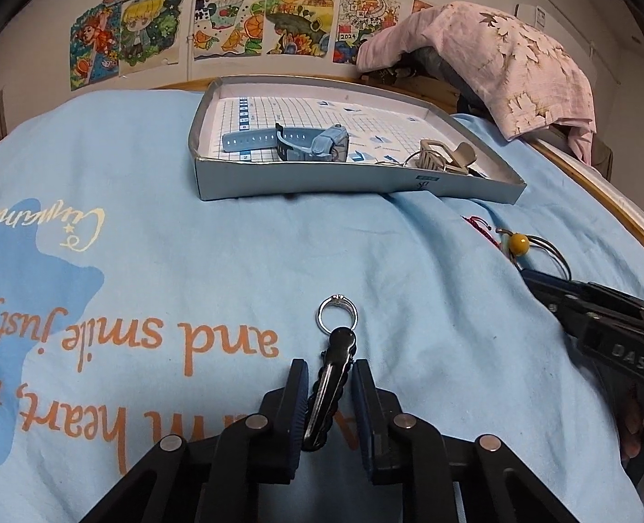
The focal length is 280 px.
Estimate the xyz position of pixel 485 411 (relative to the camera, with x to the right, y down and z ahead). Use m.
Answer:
(0.065, 0.057, 0.086)

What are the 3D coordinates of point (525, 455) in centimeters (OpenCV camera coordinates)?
(7.8, 7.1, 6.7)

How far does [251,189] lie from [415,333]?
14.6 centimetres

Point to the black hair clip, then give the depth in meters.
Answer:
(331, 385), 0.096 meters

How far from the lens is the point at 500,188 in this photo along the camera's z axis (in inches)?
9.83

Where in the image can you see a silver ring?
(338, 311)

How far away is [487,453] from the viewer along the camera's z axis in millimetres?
53

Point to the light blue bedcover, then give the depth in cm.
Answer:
(196, 262), 14.1 cm

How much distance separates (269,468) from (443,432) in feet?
0.207

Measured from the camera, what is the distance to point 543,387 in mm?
91

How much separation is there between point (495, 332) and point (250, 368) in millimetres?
118

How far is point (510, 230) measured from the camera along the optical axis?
0.670 feet

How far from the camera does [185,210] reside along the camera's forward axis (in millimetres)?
176

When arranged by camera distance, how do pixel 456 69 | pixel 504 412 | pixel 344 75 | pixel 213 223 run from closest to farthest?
pixel 504 412
pixel 213 223
pixel 456 69
pixel 344 75

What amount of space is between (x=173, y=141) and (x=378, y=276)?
9.02 inches

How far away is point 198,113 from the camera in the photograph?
0.750 ft

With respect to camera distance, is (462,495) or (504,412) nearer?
(462,495)

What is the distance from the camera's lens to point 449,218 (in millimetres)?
188

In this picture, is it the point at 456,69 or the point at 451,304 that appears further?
the point at 456,69

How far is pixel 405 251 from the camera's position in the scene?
16.8 centimetres
